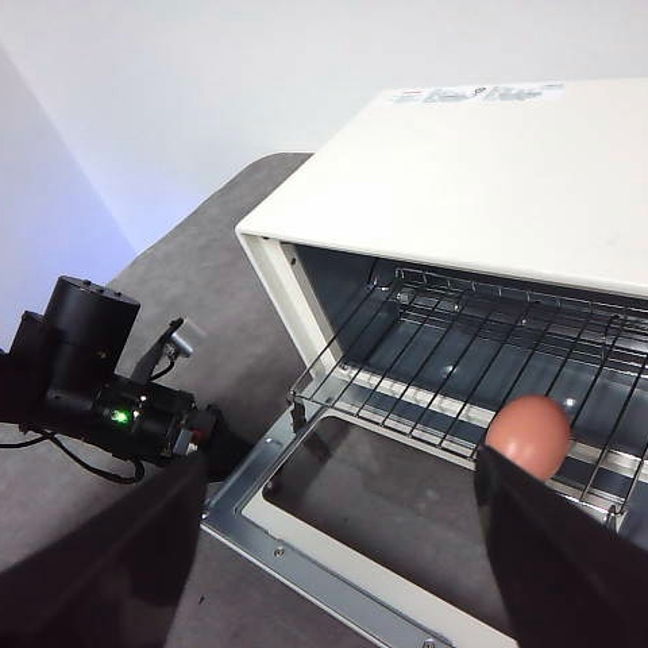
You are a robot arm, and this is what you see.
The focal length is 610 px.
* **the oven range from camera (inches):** 13.2
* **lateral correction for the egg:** right
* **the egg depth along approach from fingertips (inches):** 8.6
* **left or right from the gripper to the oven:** right
